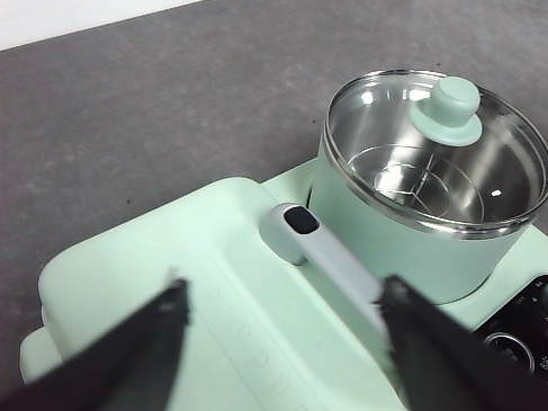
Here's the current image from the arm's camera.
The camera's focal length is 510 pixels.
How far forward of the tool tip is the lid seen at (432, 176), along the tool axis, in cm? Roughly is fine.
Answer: It's 28 cm.
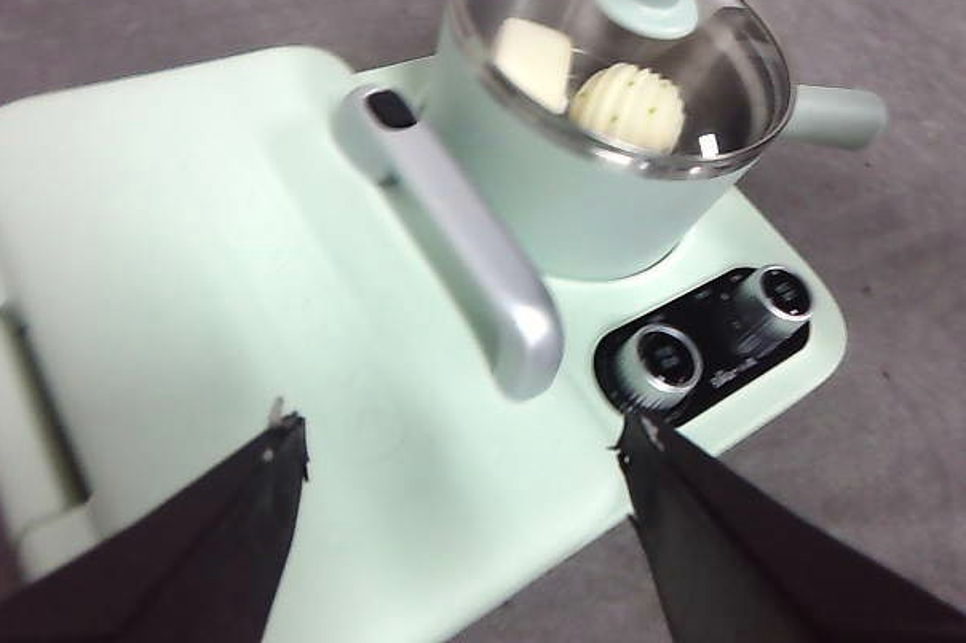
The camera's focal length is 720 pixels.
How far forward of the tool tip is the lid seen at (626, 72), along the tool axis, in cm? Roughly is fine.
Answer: It's 25 cm.
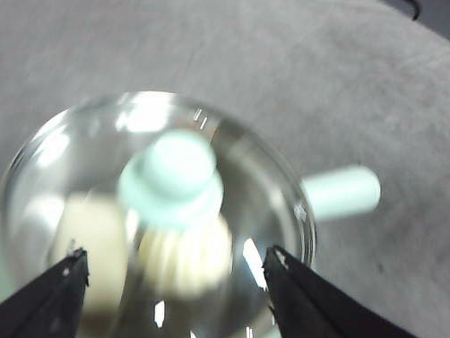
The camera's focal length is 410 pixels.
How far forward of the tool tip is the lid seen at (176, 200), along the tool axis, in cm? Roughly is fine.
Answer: It's 6 cm.
